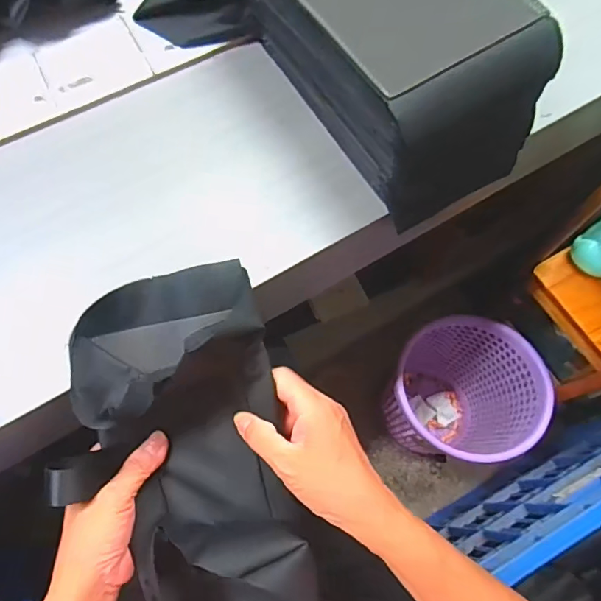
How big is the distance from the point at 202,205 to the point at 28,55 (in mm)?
282

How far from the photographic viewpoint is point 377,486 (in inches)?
12.81

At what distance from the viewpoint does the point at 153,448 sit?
35.1cm

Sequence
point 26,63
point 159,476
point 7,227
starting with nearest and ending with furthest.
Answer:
point 159,476
point 7,227
point 26,63

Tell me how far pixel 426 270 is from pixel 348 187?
1.845 feet

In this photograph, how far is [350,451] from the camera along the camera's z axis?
32.9 centimetres

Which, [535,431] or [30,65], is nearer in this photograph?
[30,65]

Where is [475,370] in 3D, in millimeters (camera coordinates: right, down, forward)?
(364, 158, 1084)

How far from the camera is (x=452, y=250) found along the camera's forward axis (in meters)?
0.997

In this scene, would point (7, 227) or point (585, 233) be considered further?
point (585, 233)

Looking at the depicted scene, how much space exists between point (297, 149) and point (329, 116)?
43mm

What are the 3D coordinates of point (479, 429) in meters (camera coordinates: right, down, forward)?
(0.367, 0.281, 1.059)

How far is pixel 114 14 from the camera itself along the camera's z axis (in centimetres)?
55.8

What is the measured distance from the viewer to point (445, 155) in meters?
0.473

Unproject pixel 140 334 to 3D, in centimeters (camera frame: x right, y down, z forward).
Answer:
(-12.9, 2.7, 35.4)

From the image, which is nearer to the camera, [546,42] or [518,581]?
[546,42]

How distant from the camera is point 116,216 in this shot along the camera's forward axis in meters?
0.467

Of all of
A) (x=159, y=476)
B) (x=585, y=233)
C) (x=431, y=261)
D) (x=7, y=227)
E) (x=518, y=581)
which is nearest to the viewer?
(x=159, y=476)

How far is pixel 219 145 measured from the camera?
19.90 inches

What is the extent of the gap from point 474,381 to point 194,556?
908 mm

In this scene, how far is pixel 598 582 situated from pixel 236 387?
2.152 feet

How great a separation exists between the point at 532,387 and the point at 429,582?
0.726 metres

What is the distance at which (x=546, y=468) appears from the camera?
98.6 cm
